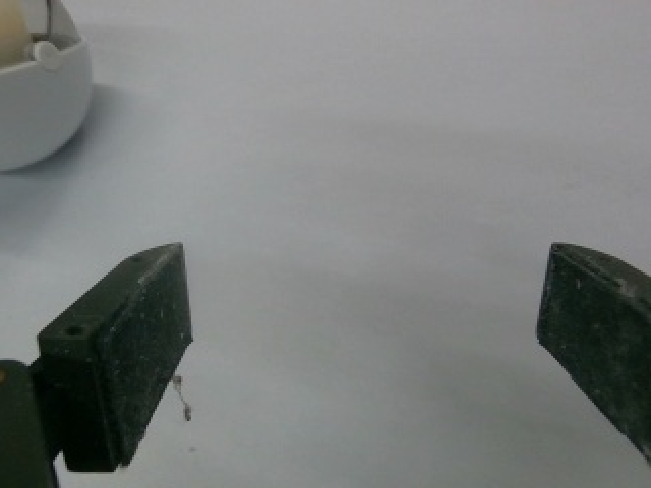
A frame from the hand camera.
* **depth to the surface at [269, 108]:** 19 centimeters
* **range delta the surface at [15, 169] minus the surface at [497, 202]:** 3 centimeters
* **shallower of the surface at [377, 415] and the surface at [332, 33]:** The surface at [377, 415]
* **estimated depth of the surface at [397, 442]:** 12 centimeters
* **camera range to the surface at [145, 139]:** 20 centimeters
